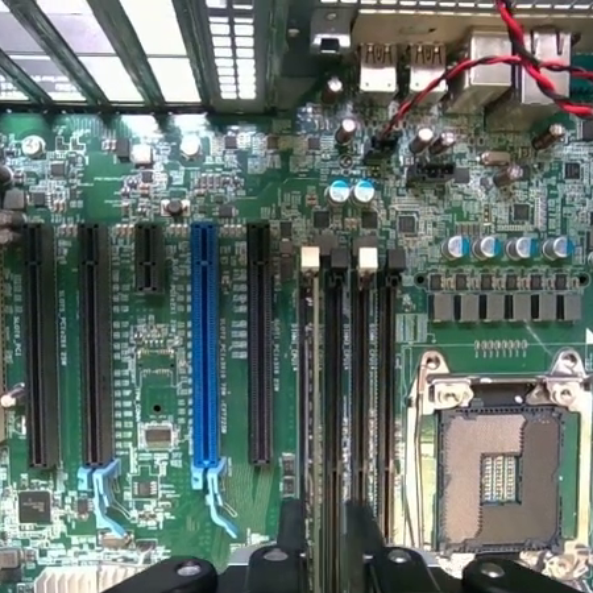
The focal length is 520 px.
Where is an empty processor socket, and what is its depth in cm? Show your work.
Pixel: (502, 469)
Endpoints: (499, 411), (499, 548)
Span in pixels = 548 − 411 = 137 px
Physical span ≈ 5.6 cm
Depth = focal length × physical span ÷ span in pixels = 520 × 5.6 ÷ 137 = 21.3 cm
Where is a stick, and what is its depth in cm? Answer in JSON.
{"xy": [311, 397], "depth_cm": 19.9}
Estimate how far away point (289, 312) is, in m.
0.201
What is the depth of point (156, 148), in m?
0.196
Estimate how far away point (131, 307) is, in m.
0.198
